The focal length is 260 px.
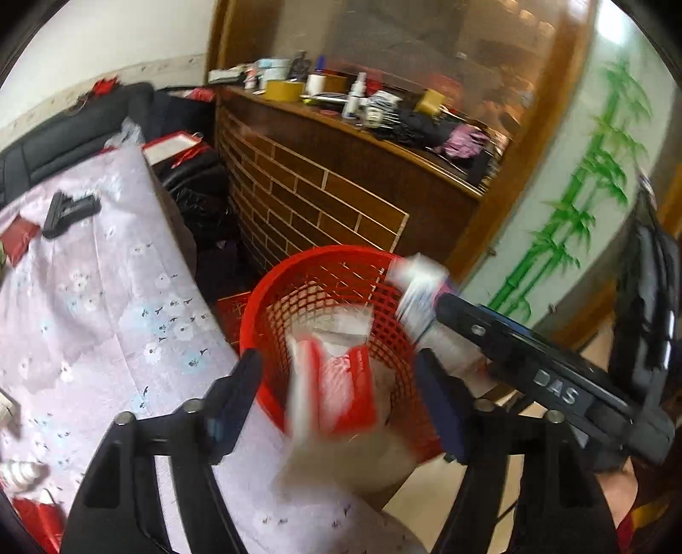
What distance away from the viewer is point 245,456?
0.487 feet

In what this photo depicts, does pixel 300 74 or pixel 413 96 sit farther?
pixel 300 74

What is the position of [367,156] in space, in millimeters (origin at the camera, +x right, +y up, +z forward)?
(53, 245, 458)

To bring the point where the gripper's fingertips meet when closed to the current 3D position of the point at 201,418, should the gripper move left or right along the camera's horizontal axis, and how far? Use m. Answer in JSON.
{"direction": "left", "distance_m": 0.043}

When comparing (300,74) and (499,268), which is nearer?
(499,268)

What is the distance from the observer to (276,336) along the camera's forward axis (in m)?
0.226

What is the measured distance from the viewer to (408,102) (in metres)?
0.426

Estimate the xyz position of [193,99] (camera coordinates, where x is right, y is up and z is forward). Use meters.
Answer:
(-0.646, 0.815, 0.804)

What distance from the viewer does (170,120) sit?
2.648 ft

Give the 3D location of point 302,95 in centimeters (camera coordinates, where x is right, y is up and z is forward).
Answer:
(-9.6, 48.7, 54.4)

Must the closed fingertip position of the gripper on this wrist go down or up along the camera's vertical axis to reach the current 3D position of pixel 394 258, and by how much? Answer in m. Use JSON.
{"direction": "up", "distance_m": 0.062}

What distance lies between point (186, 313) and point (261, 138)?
622 mm

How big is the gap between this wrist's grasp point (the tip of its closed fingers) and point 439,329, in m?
0.077

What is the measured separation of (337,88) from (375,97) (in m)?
0.227

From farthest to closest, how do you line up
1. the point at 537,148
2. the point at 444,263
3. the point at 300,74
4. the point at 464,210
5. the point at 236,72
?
the point at 236,72 → the point at 300,74 → the point at 444,263 → the point at 464,210 → the point at 537,148

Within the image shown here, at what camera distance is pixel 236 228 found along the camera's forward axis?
0.972 metres

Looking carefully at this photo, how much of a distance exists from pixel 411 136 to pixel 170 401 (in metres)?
0.499

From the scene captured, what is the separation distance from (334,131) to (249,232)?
563 millimetres

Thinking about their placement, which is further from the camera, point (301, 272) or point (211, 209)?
point (211, 209)

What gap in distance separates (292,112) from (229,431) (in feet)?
2.088

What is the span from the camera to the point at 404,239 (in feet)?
1.677

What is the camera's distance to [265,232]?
2.732 feet

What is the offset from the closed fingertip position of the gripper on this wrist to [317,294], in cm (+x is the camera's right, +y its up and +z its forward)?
(-2.3, 2.4, 14.3)

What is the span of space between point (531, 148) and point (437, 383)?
14.81 inches

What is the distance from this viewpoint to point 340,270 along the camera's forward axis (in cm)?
27.3

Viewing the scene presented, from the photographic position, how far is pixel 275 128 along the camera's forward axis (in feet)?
1.912

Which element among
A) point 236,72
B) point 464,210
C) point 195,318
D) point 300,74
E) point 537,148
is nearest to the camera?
point 195,318
